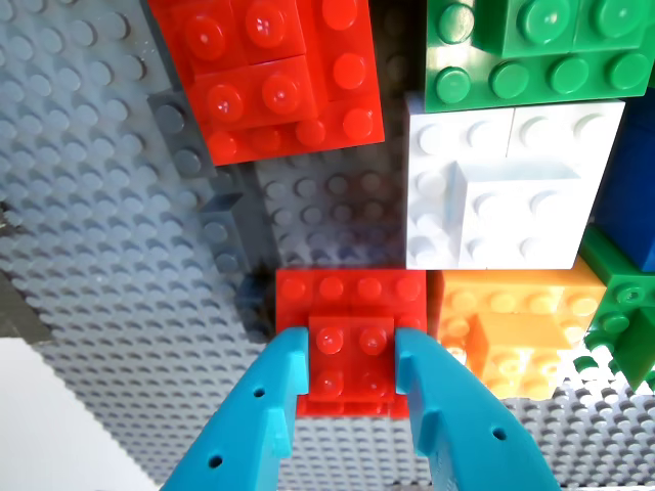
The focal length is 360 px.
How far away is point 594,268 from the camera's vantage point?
73 mm

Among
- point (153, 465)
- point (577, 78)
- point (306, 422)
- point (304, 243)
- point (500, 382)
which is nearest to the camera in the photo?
point (577, 78)

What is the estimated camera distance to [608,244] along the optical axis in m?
0.076

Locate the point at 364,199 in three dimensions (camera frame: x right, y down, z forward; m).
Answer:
(0.008, -0.010, 0.085)

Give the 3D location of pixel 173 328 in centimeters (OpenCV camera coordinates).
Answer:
(-5.2, 2.8, 11.8)

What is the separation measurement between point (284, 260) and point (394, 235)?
0.102 ft

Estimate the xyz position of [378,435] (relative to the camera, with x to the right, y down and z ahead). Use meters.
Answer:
(0.018, 0.074, 0.139)

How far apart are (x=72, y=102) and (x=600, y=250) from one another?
0.119m

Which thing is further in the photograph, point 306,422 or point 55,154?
point 306,422

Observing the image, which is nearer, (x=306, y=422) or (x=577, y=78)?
(x=577, y=78)

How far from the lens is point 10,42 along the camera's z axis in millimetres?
74

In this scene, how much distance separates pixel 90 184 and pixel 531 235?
0.324 feet

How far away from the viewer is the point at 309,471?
163 mm

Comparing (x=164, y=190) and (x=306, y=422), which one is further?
(x=306, y=422)

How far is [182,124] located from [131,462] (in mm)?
190

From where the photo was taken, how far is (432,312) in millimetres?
80

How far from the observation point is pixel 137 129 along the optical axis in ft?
0.272

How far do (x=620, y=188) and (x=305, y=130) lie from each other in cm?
6.3

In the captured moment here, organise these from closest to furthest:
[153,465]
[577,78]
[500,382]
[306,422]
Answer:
[577,78], [500,382], [306,422], [153,465]

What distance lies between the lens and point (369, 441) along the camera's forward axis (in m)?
0.144

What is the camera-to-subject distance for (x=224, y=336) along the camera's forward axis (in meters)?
0.118

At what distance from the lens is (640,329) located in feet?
0.229

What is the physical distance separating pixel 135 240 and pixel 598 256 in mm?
112
